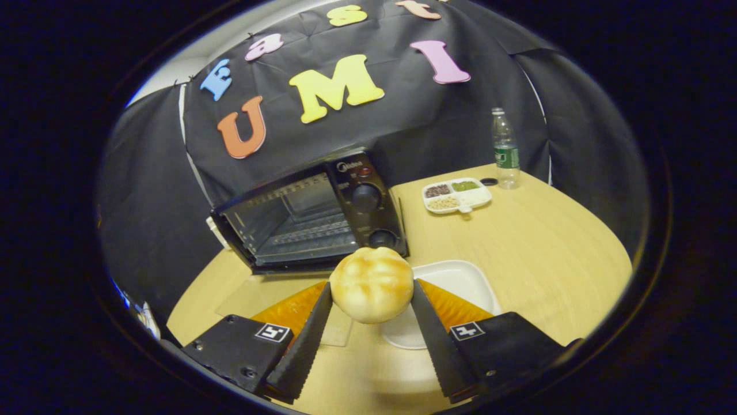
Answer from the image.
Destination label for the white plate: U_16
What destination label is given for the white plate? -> The destination label for the white plate is U_16.
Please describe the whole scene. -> A gripper holds a small golden item in front of a light wooden table. On the table are a black toaster oven, a white plate, a small divided dish of food and a plastic bottle. Colorful letters hang on a black cloth behind them.
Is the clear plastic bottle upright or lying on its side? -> Standing upright
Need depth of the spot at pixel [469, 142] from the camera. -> 61.3 cm
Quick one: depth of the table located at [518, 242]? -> 23.2 cm
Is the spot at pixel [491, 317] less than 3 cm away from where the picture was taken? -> no
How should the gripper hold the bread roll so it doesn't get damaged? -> Hold it with a light, even squeeze so the soft roll isn't crushed.
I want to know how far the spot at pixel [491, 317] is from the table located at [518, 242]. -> 25.1 cm
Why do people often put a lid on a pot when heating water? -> A lid keeps the heat in, so the water boils faster.
